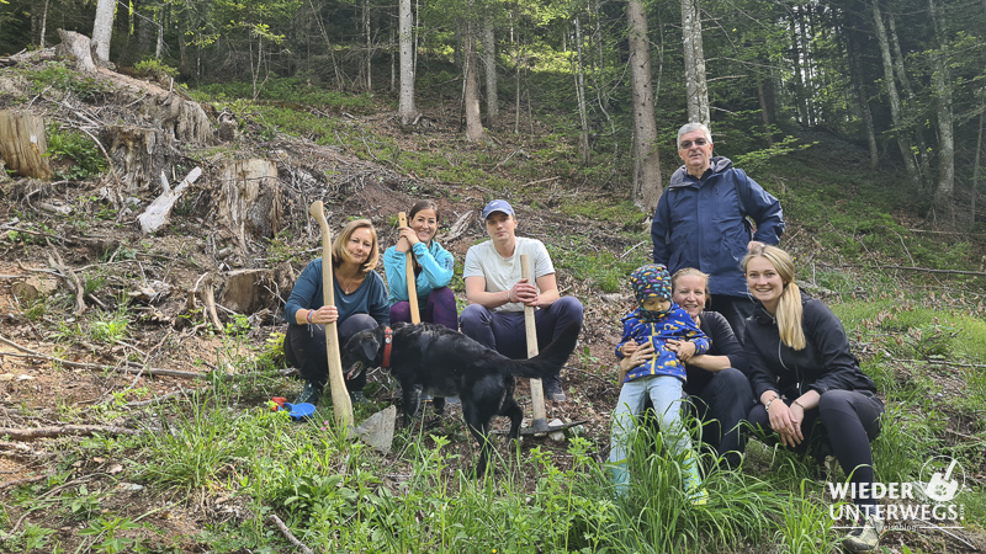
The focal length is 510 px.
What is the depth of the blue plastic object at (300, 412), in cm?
364.5
